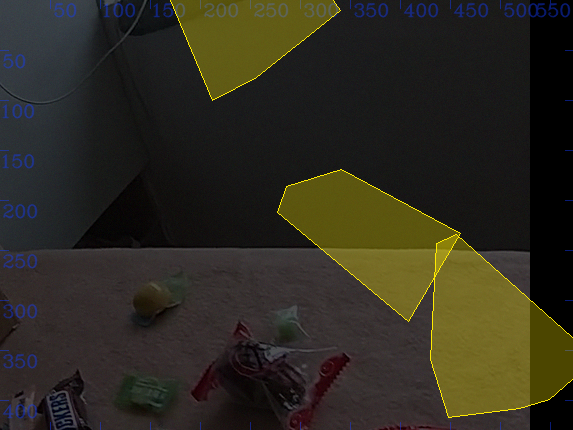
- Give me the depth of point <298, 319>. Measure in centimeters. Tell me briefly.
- In this image, the depth of point <298, 319> is roughly 31.5cm.
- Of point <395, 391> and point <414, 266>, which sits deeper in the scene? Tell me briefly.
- Between point <395, 391> and point <414, 266>, the one lying at greater depth is point <414, 266>.
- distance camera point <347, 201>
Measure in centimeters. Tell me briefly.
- From the lens, point <347, 201> is about 84.7cm away.
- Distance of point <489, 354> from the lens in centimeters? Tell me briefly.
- Point <489, 354> sits 25.0cm from the camera.
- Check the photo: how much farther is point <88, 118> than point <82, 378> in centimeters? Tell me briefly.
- With point <82, 378> set to zero depth, point <88, 118> sits at 48.4cm.
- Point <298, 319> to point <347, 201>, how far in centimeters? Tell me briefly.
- The vector from point <298, 319> to point <347, 201> has a length of 55.2cm.
